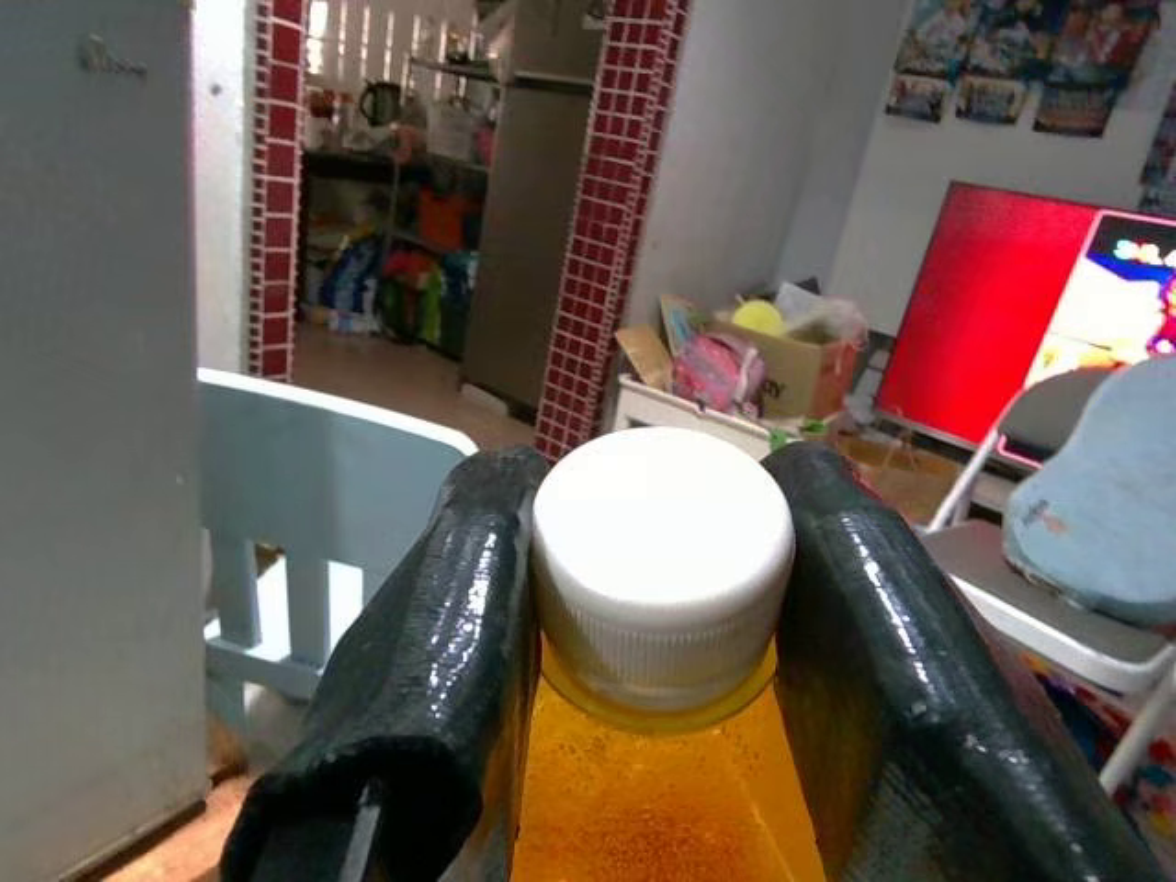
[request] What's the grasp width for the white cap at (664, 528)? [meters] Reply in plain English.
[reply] Measured across, the white cap at (664, 528) comes to 0.025 m.
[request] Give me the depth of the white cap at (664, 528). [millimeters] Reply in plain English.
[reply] The white cap at (664, 528) appears at a camera distance of 75 mm.
